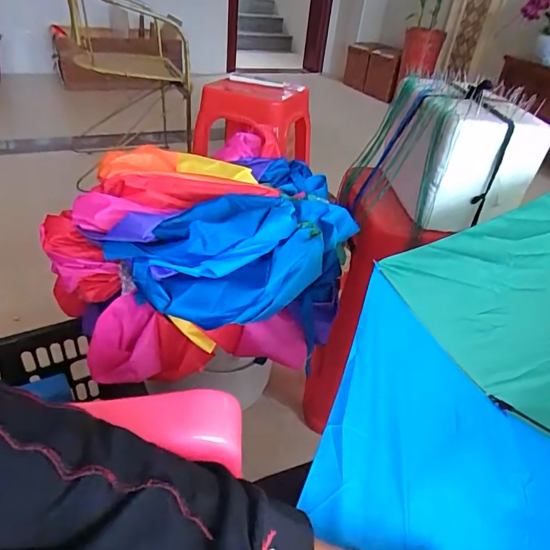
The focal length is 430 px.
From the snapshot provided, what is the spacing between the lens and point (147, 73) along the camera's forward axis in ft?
4.753

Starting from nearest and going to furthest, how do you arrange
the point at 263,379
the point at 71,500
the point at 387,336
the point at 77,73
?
the point at 71,500 < the point at 387,336 < the point at 263,379 < the point at 77,73

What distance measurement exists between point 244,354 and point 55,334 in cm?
32.5

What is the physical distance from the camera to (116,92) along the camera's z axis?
2428 mm

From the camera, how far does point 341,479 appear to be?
369 mm

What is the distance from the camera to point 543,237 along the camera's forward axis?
54.0 centimetres

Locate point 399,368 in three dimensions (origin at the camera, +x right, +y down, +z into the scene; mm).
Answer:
(133, 101, 459)

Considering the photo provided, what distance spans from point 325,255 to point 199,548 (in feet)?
1.492

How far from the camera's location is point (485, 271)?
517 millimetres

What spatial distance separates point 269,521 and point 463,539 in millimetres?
210

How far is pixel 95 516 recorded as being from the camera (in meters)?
0.260

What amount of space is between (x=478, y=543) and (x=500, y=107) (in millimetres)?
576

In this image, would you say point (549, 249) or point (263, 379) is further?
point (263, 379)

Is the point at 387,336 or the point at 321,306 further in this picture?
the point at 321,306

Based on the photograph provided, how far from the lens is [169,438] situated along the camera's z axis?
0.336 m

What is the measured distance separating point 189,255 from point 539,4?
2.215m

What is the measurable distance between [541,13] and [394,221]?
1.928m

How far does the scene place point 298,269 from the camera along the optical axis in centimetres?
61.0

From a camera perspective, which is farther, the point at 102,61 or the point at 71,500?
the point at 102,61

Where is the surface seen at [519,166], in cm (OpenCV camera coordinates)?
(36.9, -16.4, 64.4)

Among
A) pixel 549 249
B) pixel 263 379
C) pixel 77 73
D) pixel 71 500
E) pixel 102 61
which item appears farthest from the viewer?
pixel 77 73

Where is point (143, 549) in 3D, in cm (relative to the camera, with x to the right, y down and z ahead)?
(-8.2, 17.1, 26.7)

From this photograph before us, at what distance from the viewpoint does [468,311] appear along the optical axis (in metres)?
0.512
